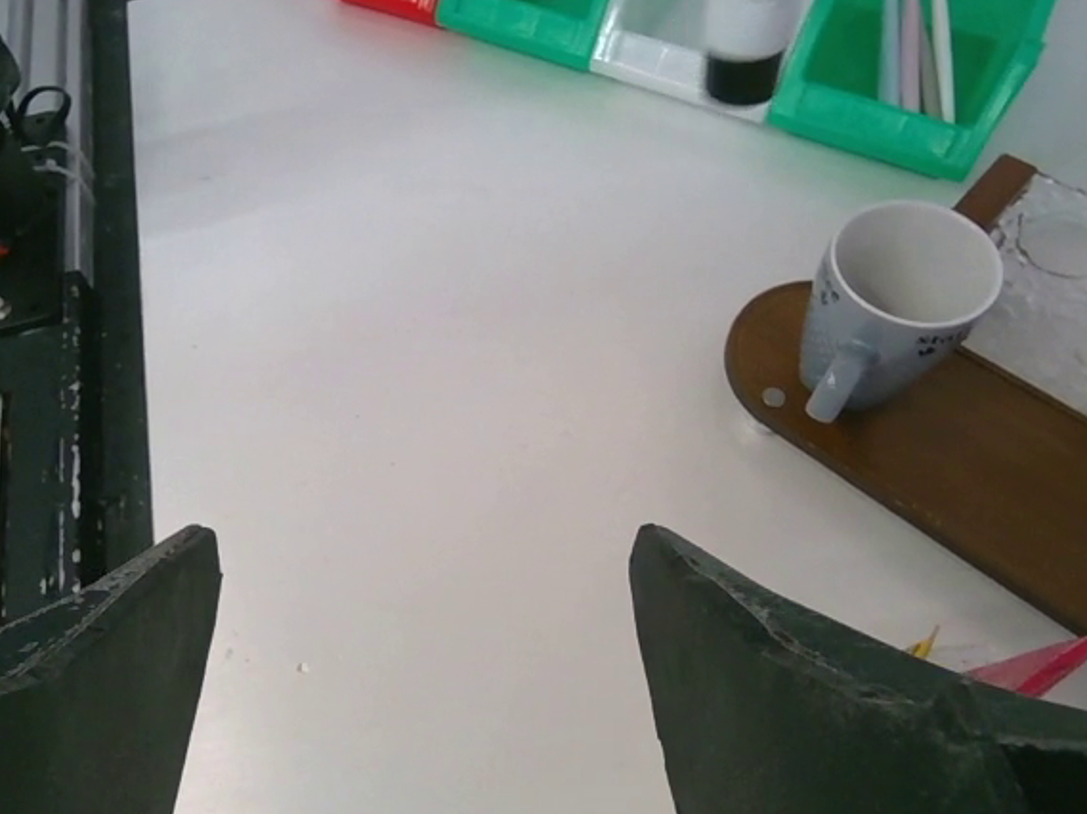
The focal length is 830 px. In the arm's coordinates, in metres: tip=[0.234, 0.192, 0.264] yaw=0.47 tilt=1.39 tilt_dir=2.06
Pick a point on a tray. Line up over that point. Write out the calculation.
Tray: at (1055, 505)
Going straight down, the gripper lands at: (497, 755)
Error right in the picture ≈ 0.265 m
Error up in the picture ≈ 0.102 m
Picture right, in the arm's axes = (cos(yaw), sin(yaw)) = (cos(0.47), sin(0.47)) = (0.892, 0.453)
Picture up, in the arm's axes = (-sin(yaw), cos(yaw)) = (-0.453, 0.892)
Move = error right × picture right + error up × picture up = 0.265 × (0.892, 0.453) + 0.102 × (-0.453, 0.892) = (0.190, 0.211) m
New position = tip + move = (0.234, 0.192) + (0.190, 0.211) = (0.424, 0.403) m
Length of the move = √(0.190² + 0.211²) = 0.284 m
Lined up before the move (within 0.02 m)? 0.284 ≥ 0.02, so no
